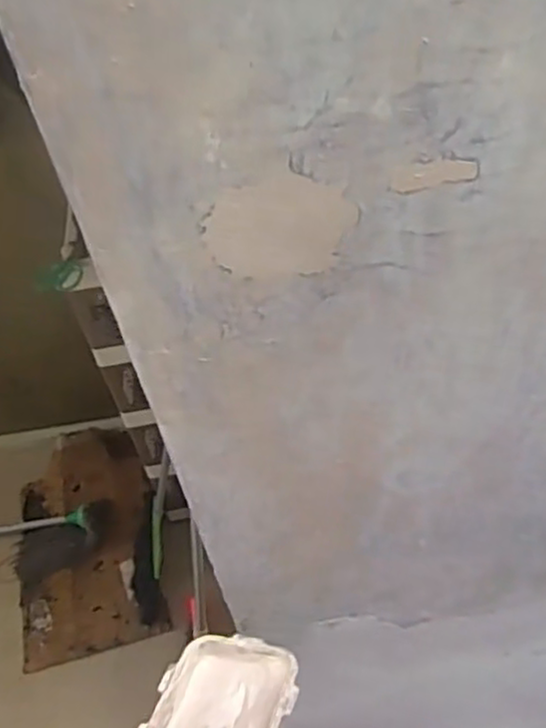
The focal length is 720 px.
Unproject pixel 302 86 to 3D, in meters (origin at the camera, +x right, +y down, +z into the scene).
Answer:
(0.016, -0.142, 0.381)

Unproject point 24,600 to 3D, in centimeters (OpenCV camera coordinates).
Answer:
(-68.8, 65.8, 200.1)

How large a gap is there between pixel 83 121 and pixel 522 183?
9.97 inches

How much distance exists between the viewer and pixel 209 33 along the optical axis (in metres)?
0.359

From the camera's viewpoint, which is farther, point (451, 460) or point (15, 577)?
point (15, 577)

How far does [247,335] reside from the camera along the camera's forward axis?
0.496 meters

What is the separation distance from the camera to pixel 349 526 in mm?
670

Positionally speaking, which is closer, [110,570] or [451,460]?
[451,460]

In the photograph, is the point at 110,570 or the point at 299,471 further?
the point at 110,570

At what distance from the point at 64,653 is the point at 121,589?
0.213m

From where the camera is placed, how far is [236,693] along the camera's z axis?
0.561 meters

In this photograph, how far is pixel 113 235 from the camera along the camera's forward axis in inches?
16.78

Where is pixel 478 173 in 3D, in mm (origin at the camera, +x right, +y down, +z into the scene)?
(123, -113, 429)

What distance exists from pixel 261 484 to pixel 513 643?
0.544m

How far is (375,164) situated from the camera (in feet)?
1.369

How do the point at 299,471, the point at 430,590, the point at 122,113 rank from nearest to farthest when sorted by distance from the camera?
the point at 122,113 → the point at 299,471 → the point at 430,590

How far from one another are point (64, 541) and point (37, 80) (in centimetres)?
190.7

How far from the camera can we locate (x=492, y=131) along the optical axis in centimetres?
41.2

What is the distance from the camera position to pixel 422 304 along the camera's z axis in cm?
49.0

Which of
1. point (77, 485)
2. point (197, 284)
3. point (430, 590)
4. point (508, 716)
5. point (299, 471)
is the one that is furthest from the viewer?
point (77, 485)

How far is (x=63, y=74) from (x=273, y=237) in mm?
143

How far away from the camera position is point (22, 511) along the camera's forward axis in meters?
2.197

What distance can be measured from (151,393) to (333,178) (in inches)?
8.06
